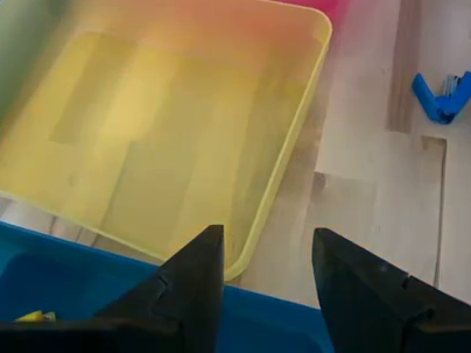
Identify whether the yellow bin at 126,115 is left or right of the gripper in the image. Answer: left
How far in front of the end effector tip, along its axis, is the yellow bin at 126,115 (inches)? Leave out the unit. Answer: 8.4
